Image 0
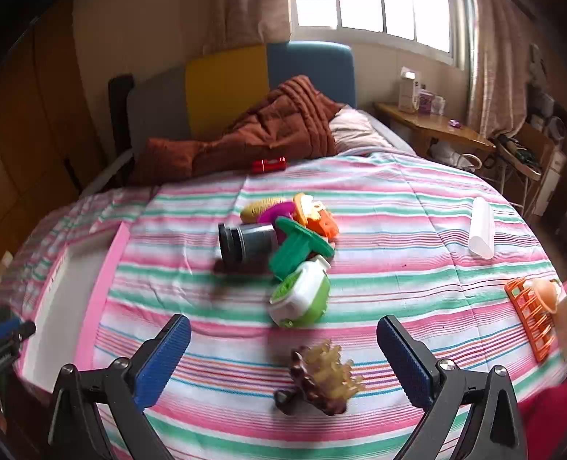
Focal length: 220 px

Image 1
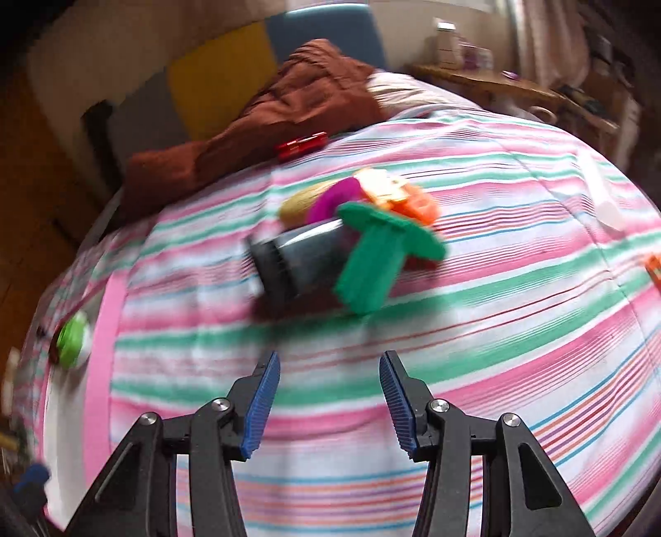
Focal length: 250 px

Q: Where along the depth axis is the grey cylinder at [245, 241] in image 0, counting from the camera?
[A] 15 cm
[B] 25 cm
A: [B]
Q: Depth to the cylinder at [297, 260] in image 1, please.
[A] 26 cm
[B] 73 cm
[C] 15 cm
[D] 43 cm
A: [C]
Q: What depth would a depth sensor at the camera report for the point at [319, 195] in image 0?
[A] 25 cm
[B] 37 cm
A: [B]
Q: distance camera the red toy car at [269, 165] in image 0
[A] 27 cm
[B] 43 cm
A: [B]
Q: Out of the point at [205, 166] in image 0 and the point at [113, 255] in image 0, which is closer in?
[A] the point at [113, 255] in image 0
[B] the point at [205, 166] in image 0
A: [A]
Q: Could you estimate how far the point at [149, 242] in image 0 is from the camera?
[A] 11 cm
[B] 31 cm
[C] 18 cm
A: [B]
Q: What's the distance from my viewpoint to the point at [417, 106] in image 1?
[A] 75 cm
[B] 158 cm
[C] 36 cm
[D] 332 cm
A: [C]
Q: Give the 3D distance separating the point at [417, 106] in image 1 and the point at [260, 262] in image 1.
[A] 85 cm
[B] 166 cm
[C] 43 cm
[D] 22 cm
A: [C]
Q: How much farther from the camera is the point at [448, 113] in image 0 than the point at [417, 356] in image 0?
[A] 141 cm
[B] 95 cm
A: [B]
